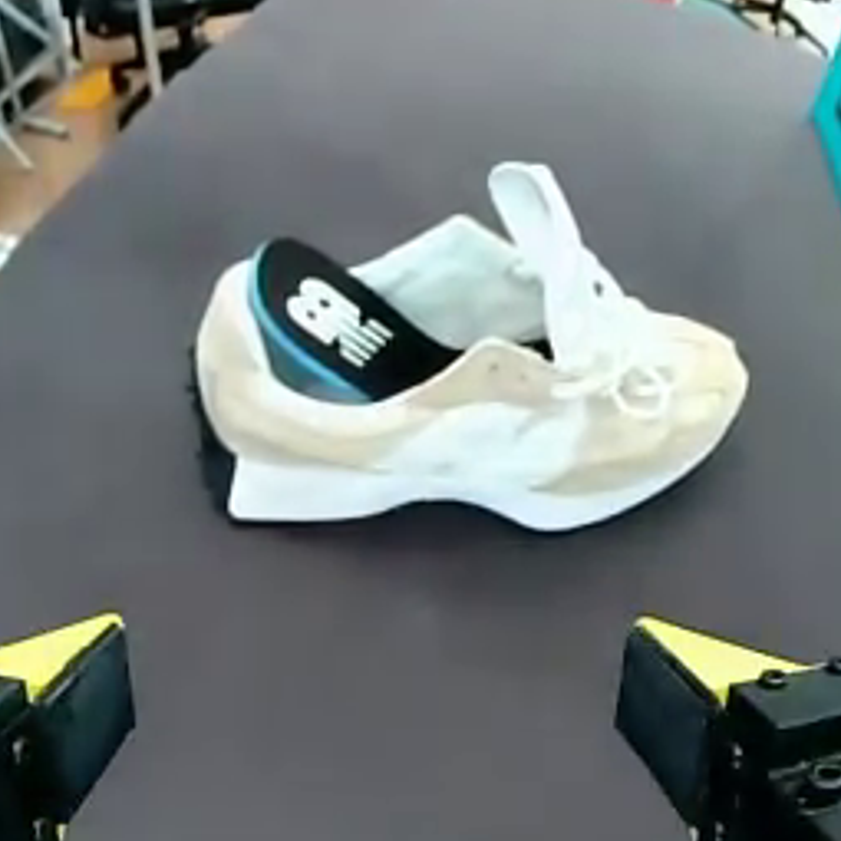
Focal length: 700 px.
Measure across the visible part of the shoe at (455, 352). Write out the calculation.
Real span ≈ 14.9 cm
Endpoints: (416, 236), (514, 527)
Apparent span = sqrt((514 - 416)^2 + (527 - 236)^2) = 307 px
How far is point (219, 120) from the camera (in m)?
0.555
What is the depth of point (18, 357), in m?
0.396
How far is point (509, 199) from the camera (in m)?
0.285
